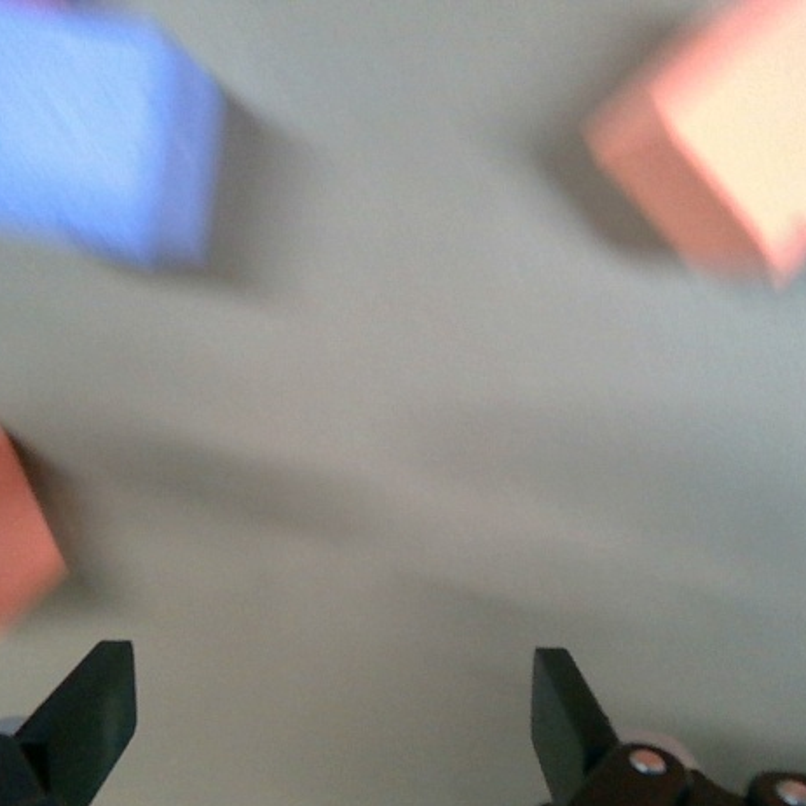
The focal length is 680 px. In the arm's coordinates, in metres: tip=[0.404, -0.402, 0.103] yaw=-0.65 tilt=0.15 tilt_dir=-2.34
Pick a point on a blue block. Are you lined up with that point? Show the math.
Blue block: at (79, 129)
Where the gripper would land: (355, 516)
Error right in the picture ~ -0.066 m
Error up in the picture ~ 0.135 m
Picture right, in the arm's axes = (cos(yaw), sin(yaw)) = (cos(-0.65), sin(-0.65)) = (0.796, -0.605)
Picture up, in the arm's axes = (-sin(yaw), cos(yaw)) = (0.605, 0.796)
Move = error right * picture right + error up * picture up = -0.066 * (0.796, -0.605) + 0.135 * (0.605, 0.796) = (0.029, 0.147) m
Target = tip + move = (0.404, -0.402) + (0.029, 0.147) = (0.433, -0.255) m
Distance to move = sqrt(0.029**2 + 0.147**2) = 0.150 m
Lined up (within 0.02 m)? 0.150 >= 0.02, so no
